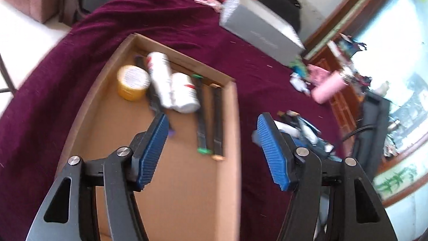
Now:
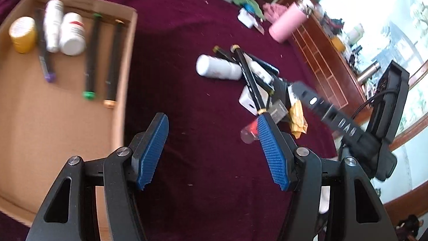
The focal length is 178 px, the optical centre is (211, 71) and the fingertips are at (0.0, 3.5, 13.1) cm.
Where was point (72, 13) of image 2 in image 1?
[182, 74]
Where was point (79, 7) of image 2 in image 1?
[182, 65]
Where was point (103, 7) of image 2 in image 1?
[205, 71]
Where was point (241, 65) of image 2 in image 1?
[300, 129]
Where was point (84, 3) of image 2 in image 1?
[188, 63]
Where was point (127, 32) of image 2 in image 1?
[225, 97]
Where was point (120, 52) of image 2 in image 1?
[221, 115]
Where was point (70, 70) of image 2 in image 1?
[183, 127]
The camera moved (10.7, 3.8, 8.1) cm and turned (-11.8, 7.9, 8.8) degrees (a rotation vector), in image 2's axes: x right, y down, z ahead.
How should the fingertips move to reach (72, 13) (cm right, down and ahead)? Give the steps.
Match in image 1: (182, 74)
Lens distortion: too large to triangulate
Estimated depth ~ 17.8 cm
Right of the camera ~ -19.0 cm
Down from the camera ~ -7.9 cm
From the fingertips = (right, down, depth) - fingertips = (-19.0, -7.9, 17.8) - (0.0, 3.5, 13.1) = (-19.0, -11.4, 4.7) cm
Between the fingers? no
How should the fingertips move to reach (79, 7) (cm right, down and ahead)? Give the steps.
Match in image 1: (182, 65)
Lens distortion: too large to triangulate
Estimated depth ~ 20.5 cm
Right of the camera ~ -20.3 cm
Down from the camera ~ -9.9 cm
From the fingertips = (right, down, depth) - fingertips = (-20.3, -9.9, 20.5) - (0.0, 3.5, 13.1) = (-20.3, -13.4, 7.4) cm
Between the fingers? no
